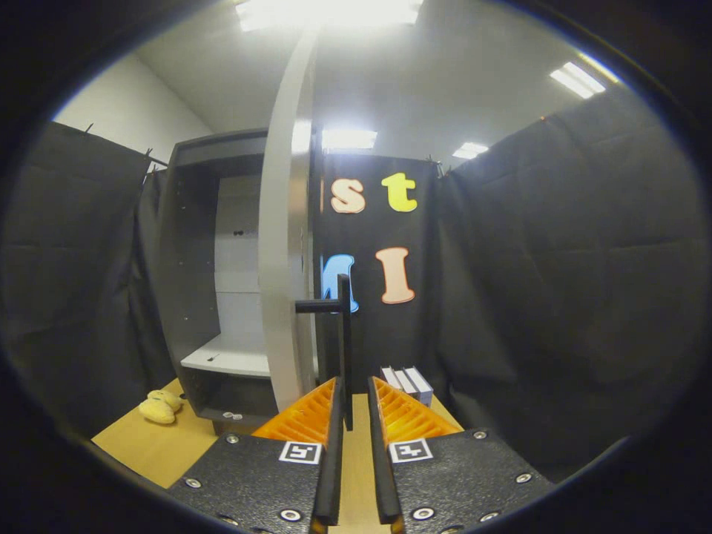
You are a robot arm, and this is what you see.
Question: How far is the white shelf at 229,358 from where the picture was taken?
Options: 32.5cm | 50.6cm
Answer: 50.6cm

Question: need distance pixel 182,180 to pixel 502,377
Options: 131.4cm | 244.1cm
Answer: 131.4cm

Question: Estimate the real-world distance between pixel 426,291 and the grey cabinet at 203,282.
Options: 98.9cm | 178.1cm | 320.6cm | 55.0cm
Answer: 98.9cm

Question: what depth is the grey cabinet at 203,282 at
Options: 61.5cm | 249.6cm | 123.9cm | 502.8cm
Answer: 61.5cm

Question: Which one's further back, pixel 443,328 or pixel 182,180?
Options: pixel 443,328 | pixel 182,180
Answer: pixel 443,328

